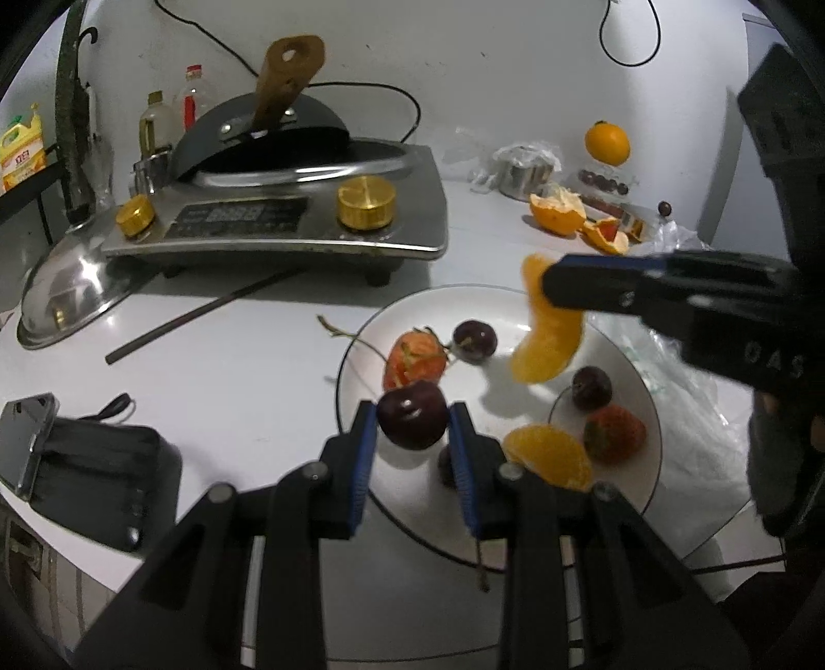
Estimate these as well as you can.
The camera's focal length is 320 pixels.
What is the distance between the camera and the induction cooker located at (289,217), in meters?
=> 0.206 m.
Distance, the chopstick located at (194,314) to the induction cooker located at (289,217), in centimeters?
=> 11.5 cm.
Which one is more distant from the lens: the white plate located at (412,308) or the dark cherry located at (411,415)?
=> The white plate.
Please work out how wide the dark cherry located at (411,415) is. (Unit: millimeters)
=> 26 mm.
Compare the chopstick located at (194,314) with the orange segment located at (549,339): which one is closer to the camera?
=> The orange segment.
